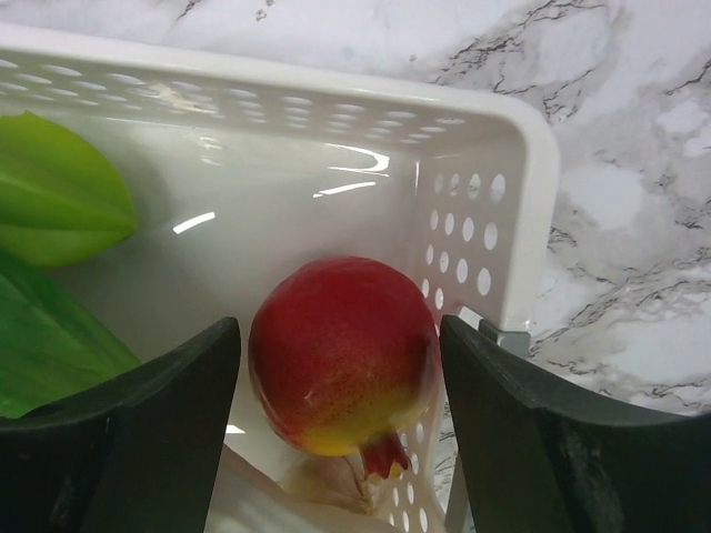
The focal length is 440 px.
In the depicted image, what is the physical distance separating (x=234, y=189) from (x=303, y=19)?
7.6 centimetres

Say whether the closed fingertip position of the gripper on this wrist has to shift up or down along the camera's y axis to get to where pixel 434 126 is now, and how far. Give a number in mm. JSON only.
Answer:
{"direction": "up", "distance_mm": 65}

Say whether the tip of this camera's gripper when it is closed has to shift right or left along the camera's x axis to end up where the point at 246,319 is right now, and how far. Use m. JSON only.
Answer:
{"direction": "left", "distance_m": 0.046}

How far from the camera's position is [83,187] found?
14.3cm

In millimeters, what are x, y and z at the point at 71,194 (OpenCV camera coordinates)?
(-93, -24, 139)

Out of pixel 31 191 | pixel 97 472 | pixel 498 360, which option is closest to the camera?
pixel 97 472

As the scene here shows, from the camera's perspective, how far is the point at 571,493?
0.062m

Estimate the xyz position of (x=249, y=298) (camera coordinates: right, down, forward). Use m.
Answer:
(-0.050, 0.013, 0.199)

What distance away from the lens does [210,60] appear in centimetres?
10.3

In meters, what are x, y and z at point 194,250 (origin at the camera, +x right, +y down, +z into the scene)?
(-0.072, -0.008, 0.191)

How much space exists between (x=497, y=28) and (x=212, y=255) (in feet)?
0.527

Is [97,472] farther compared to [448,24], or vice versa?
[448,24]

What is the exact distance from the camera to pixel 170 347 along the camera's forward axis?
19.9 cm

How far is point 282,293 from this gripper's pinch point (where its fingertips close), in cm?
2.3

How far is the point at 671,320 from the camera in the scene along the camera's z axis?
23.4cm

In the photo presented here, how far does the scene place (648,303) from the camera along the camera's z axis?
0.230 m

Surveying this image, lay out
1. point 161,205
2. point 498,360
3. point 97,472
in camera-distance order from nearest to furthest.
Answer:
point 97,472
point 498,360
point 161,205

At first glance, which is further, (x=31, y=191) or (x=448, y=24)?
(x=448, y=24)

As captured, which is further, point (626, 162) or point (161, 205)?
point (626, 162)

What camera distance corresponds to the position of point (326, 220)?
0.197m

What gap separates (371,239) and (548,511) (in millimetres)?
144

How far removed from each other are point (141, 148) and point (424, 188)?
0.121 m

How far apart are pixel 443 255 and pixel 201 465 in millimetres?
111

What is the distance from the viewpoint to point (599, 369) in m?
0.234

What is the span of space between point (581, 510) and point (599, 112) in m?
0.197

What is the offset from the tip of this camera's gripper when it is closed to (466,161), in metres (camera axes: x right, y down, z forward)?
(0.044, -0.058, 0.006)

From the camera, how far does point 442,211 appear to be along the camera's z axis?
17.4cm
